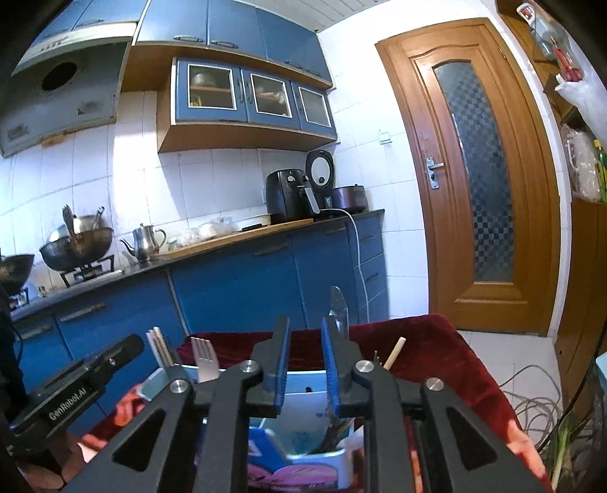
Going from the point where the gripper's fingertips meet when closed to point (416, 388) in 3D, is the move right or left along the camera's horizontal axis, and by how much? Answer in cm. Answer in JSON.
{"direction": "right", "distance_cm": 4.0}

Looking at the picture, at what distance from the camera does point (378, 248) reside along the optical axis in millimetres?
1400

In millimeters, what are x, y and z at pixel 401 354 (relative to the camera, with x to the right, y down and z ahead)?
(153, 143, 322)

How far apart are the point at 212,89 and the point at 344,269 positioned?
1.10 meters

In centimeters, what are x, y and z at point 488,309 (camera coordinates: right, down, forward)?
(106.4, 26.6, 101.6)

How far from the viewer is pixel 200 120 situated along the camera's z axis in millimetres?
781

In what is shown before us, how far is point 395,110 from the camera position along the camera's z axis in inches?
43.76

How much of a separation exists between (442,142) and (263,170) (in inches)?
42.92

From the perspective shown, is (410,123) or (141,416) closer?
(141,416)

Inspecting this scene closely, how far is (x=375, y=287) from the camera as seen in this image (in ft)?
4.51

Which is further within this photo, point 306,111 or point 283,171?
point 306,111

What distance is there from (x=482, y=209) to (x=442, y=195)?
0.808ft

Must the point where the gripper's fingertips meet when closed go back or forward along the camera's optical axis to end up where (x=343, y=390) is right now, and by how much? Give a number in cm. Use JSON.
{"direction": "back", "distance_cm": 5.9}

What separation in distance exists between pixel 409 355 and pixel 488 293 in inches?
44.44

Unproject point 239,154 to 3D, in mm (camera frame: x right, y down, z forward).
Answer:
(-389, -655, 1257)

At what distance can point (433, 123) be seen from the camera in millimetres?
970

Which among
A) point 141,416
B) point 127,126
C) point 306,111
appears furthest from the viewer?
point 306,111

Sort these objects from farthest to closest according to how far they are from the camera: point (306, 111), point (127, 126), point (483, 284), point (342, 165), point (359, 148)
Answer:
point (342, 165), point (359, 148), point (306, 111), point (483, 284), point (127, 126)

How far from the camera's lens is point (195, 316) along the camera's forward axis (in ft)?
2.04

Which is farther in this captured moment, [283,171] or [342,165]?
[342,165]

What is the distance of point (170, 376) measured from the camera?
0.20 meters

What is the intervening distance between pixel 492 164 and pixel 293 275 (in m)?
1.17

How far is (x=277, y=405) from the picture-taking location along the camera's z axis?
0.07m

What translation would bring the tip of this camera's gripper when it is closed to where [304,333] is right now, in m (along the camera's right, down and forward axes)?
(0.000, 0.107, 0.335)

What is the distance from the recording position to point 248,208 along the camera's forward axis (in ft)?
4.33

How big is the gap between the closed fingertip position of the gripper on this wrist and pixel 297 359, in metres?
0.29

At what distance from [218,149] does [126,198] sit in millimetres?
595
